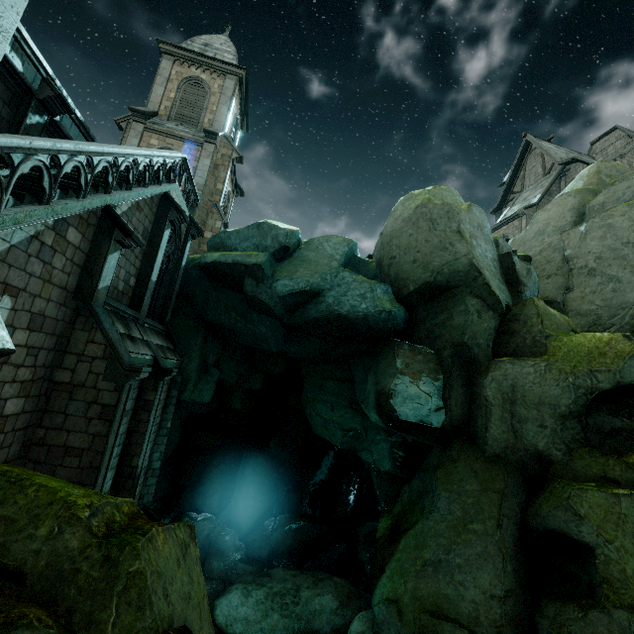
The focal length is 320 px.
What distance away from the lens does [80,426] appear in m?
7.04

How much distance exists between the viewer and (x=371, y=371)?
1301cm

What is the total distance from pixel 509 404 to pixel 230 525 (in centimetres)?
2107

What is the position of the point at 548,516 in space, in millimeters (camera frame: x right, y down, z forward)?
(5416, 4673, 7422)

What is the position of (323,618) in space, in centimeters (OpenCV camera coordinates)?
(25, 1167, 1227)

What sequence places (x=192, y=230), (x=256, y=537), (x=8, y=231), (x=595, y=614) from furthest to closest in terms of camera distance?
(x=256, y=537) → (x=192, y=230) → (x=595, y=614) → (x=8, y=231)

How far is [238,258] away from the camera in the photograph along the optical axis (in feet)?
41.9

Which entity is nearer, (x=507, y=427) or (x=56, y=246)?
(x=56, y=246)

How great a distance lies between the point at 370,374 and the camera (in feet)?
42.9

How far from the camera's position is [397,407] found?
1051cm

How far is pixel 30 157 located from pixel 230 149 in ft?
57.4

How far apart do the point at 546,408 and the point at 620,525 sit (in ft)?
9.36

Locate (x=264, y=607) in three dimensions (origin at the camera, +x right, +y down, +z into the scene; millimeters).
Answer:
(-2030, 11350, 12375)

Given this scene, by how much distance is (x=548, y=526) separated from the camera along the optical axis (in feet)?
24.2

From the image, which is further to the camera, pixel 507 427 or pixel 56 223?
pixel 507 427

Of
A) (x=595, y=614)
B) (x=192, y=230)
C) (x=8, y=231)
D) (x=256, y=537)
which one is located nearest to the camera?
(x=8, y=231)

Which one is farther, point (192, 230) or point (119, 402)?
point (192, 230)

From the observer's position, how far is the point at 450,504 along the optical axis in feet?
29.9

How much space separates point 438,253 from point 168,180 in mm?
10045

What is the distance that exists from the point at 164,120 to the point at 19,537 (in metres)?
23.1

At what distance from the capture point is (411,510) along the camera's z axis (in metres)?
11.0

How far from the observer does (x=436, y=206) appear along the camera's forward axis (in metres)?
11.3

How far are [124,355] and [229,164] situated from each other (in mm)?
16686
